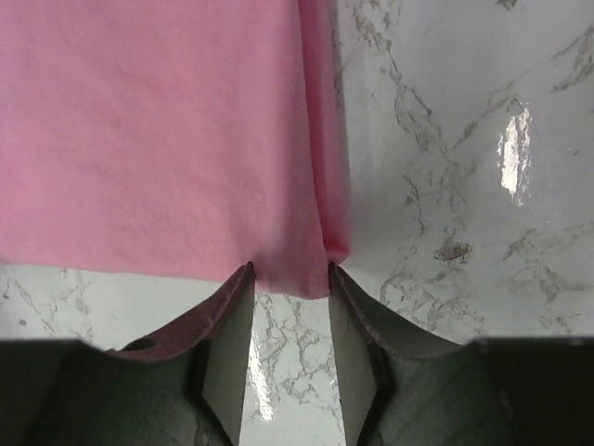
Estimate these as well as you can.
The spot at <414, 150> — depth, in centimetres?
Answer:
12.8 centimetres
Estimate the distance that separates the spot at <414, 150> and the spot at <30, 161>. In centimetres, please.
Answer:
20.1 centimetres
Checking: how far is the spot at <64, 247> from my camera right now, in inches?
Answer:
8.3 inches
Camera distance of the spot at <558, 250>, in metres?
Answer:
0.122 metres
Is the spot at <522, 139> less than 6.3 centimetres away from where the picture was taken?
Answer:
No
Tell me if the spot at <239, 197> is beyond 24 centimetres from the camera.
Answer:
No
